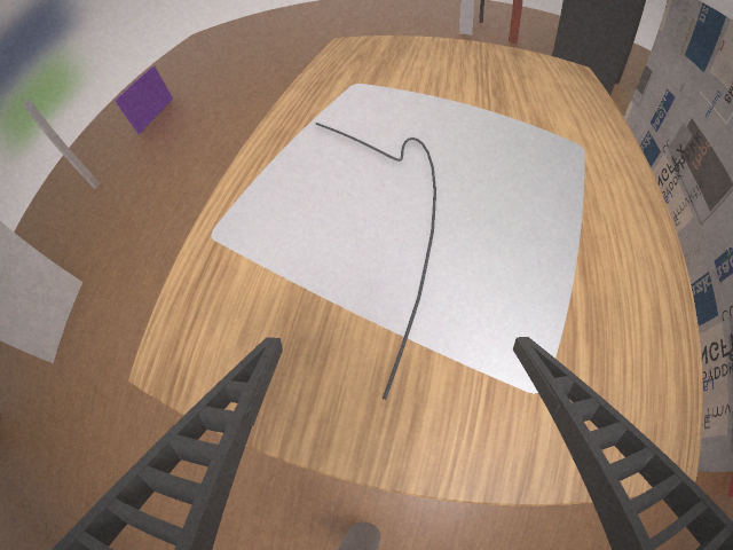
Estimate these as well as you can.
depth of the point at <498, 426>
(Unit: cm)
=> 18.6 cm.
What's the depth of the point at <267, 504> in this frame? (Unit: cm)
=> 64.6 cm.
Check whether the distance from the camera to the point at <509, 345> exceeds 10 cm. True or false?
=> True.
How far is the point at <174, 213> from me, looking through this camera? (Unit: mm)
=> 1211 mm.
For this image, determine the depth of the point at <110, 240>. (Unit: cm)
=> 122.6 cm.
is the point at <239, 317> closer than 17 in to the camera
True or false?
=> True.
